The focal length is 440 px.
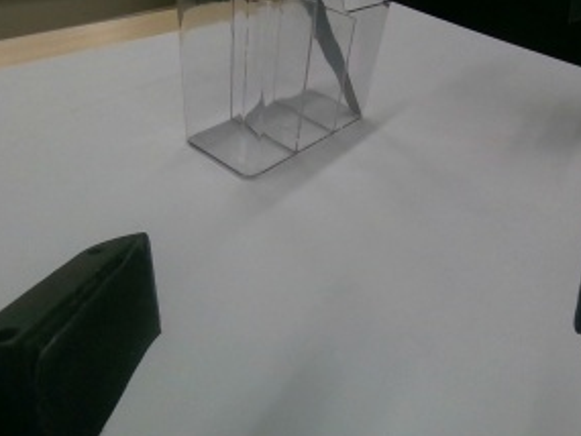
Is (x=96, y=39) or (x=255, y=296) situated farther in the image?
(x=96, y=39)

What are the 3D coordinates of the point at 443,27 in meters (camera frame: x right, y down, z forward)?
(0.190, -0.236, 0.535)

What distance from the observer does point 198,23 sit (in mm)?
226

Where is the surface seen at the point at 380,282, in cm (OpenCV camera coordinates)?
(4.4, 3.1, 21.4)

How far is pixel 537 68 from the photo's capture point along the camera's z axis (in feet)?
1.54

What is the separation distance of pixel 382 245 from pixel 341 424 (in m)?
0.10

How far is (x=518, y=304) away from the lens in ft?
0.69

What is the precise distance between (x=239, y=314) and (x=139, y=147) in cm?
13.8

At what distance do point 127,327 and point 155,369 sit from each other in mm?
100

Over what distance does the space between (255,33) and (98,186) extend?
4.62 inches

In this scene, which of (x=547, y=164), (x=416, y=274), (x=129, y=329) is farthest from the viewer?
(x=547, y=164)

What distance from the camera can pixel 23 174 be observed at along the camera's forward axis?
24.7 centimetres

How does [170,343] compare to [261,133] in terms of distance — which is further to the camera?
[261,133]

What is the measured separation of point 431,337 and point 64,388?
0.532 ft

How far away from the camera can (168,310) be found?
0.626ft

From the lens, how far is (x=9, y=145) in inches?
10.43

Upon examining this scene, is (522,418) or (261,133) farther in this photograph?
(261,133)

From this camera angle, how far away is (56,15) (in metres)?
1.46

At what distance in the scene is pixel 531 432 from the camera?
16.3 centimetres

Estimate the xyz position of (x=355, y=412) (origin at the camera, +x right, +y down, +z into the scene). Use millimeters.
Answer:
(25, 73, 164)

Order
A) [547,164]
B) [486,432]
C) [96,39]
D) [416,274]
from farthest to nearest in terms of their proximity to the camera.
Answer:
[96,39]
[547,164]
[416,274]
[486,432]

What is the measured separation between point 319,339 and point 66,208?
5.66 inches

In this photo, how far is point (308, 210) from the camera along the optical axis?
0.25 m
